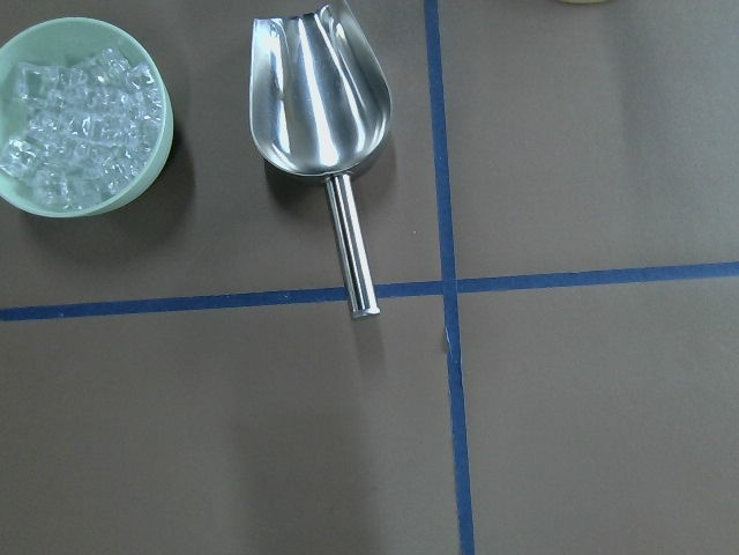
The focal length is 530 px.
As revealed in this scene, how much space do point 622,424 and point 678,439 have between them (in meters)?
0.038

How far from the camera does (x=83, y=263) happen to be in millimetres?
400

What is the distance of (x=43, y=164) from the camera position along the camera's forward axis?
365 millimetres

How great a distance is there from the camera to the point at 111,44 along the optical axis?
1.208ft

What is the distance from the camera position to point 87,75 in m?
0.372

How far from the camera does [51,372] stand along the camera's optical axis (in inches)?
15.52

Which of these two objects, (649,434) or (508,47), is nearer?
(649,434)

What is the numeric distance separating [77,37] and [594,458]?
1.509 feet

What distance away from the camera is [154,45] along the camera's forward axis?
41.0 cm

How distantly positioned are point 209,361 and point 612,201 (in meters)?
0.312

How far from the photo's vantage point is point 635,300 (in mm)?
375

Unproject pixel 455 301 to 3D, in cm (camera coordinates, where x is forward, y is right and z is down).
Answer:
(38.2, 6.1, 1.8)

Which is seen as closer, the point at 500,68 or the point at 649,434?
the point at 649,434

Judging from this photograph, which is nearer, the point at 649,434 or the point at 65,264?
the point at 649,434

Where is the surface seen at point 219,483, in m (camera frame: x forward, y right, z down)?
(0.381, -0.108, 0.148)

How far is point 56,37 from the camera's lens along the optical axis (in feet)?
1.195

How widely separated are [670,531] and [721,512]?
37 mm

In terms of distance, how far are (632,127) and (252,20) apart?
29.4 cm

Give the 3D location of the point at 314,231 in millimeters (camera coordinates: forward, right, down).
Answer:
(392, -41, -32)

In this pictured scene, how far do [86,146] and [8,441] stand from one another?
22.4cm

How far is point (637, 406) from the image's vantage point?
369mm
